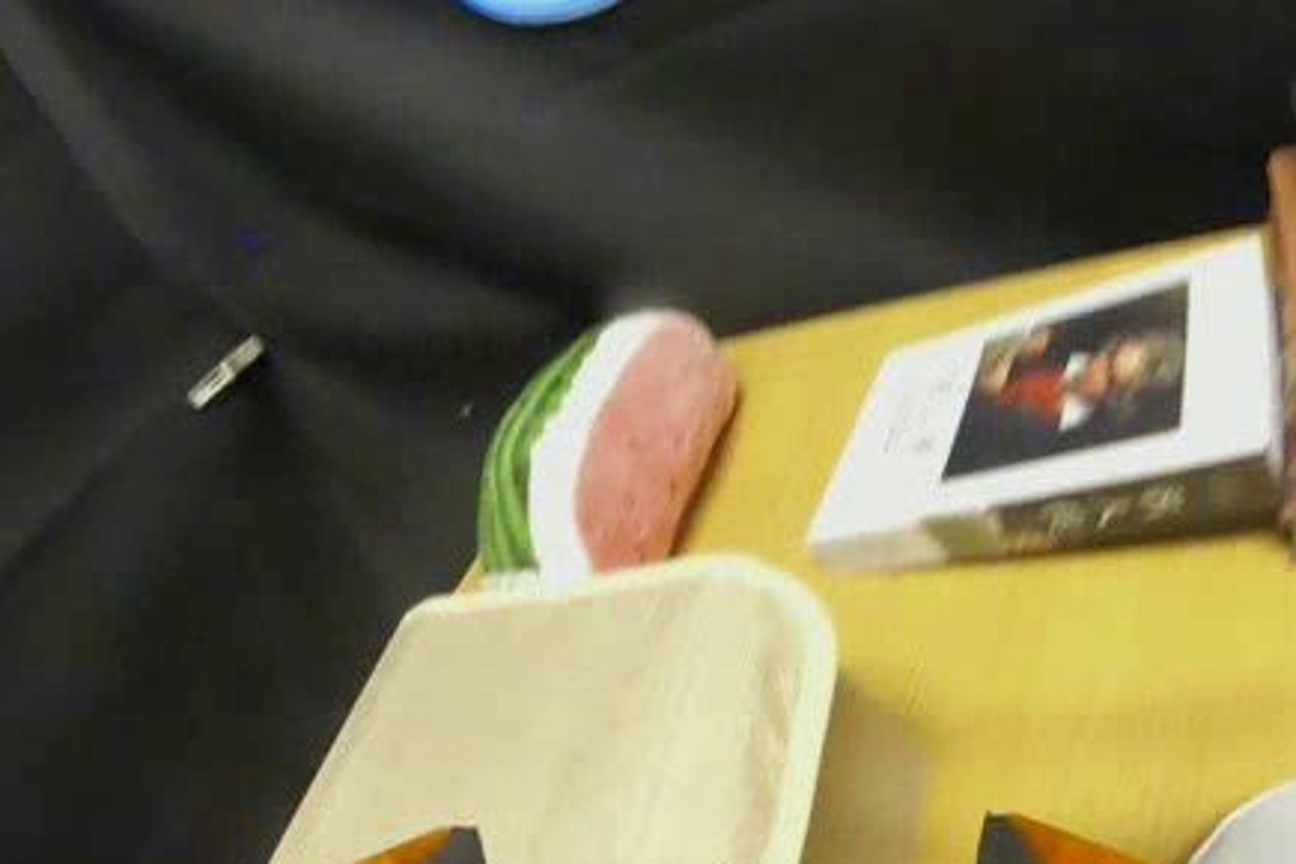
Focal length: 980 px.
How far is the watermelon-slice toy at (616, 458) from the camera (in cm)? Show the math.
True size ~ 15.2 cm
Endpoints: (508, 412), (697, 493)
Apparent size = sqrt((697 - 508)**2 + (493 - 412)**2) = 206 px
Distance = focal length * true size / apparent size = 980 * 15.2 / 206 = 72.3 cm
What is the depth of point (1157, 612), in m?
0.458
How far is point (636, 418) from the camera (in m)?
0.691
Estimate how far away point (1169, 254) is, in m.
0.662
